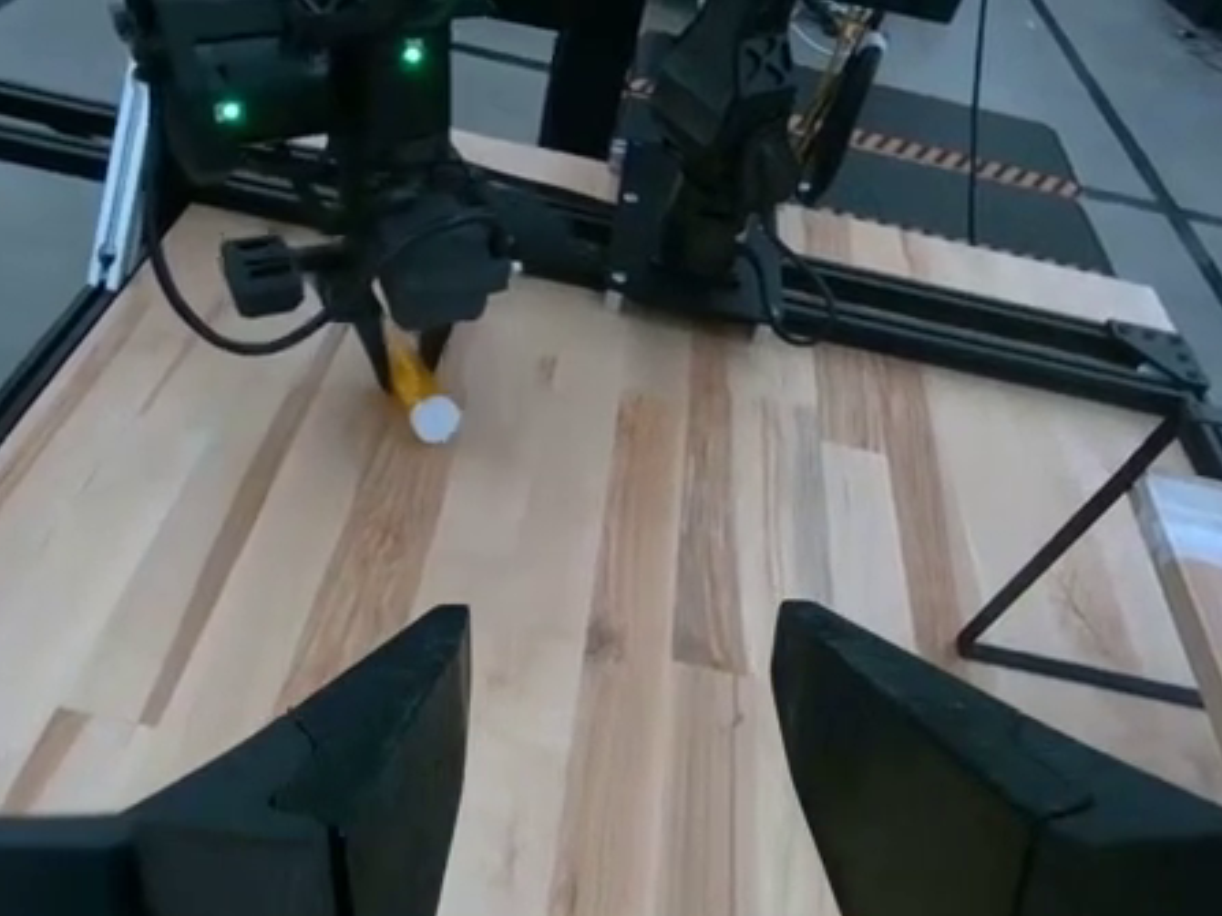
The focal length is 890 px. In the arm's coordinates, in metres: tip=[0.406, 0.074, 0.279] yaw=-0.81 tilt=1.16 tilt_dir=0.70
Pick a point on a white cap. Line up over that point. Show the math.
White cap: pixel (436, 416)
Spot straight below the gripper: below the picture
Offset right in the picture ≈ -0.039 m
Offset up in the picture ≈ 0.327 m
Picture right, in the arm's axes = (cos(yaw), sin(yaw)) = (cos(-0.81), sin(-0.81)) = (0.689, -0.724)
Picture up, in the arm's axes = (-sin(yaw), cos(yaw)) = (0.724, 0.689)
Move = offset right × picture right + offset up × picture up = -0.039 × (0.689, -0.724) + 0.327 × (0.724, 0.689) = (0.210, 0.254) m
Target = tip + move = (0.406, 0.074) + (0.210, 0.254) = (0.616, 0.328) m
Length of the move = √(0.210² + 0.254²) = 0.330 m
Lined up before moving (within 0.02 m)? 0.330 ≥ 0.02, so no
